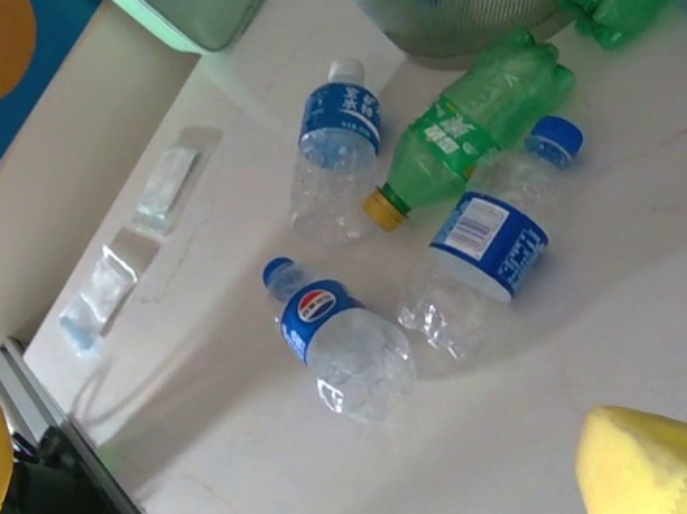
Q1. Please estimate the real-world length of the green bottle @ (517, 83), taking its longest visible dimension.
A1. 16.1 cm

Q2. 5 cm wide hole, the white-capped bottle @ (341, 122) pass or not
A2. no

Q3. Before I do anything, I need to know how wide the green bottle @ (517, 83) is.
A3. 4.7 cm

Q4. So how far away from us is the green bottle @ (517, 83) in this picture?
A4. 38.9 cm

Q5. distance camera the white-capped bottle @ (341, 122)
A5. 47.0 cm

